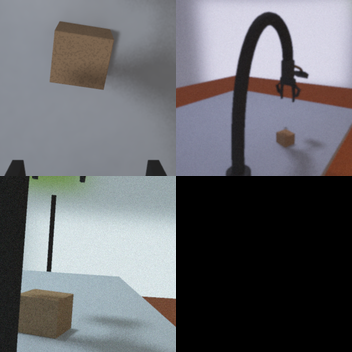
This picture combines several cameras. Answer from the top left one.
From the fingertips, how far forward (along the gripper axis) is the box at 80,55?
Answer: About 159 mm.
